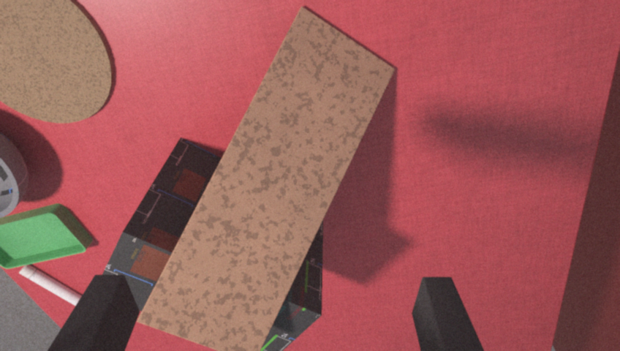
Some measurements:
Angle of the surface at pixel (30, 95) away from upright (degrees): 90
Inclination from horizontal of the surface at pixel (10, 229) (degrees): 0
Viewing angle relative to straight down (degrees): 36
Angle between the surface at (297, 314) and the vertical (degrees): 90
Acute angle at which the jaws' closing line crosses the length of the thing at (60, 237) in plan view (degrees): 18
